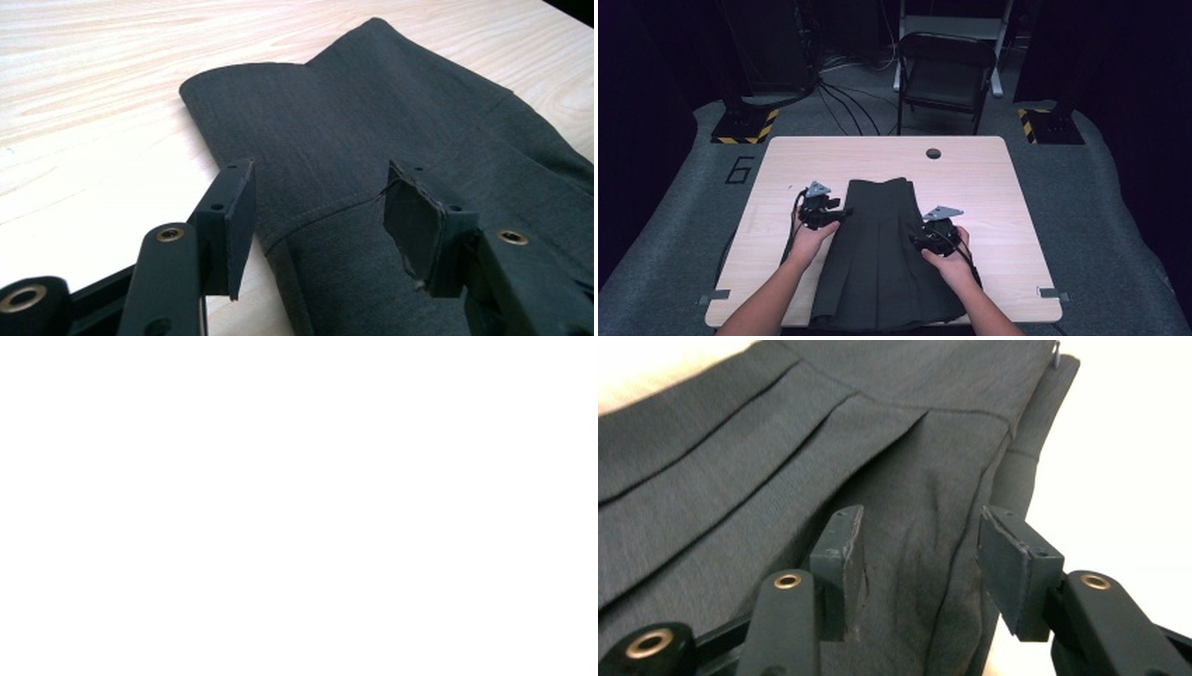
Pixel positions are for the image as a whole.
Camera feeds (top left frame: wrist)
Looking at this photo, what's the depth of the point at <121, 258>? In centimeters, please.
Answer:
14.1 centimeters
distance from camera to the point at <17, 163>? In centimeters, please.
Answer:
15.9 centimeters
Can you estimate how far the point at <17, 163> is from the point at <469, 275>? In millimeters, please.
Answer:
210 millimeters
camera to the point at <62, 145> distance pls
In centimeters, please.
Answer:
17.0 centimeters
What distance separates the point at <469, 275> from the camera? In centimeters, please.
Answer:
7.0 centimeters
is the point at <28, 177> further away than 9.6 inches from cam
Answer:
no
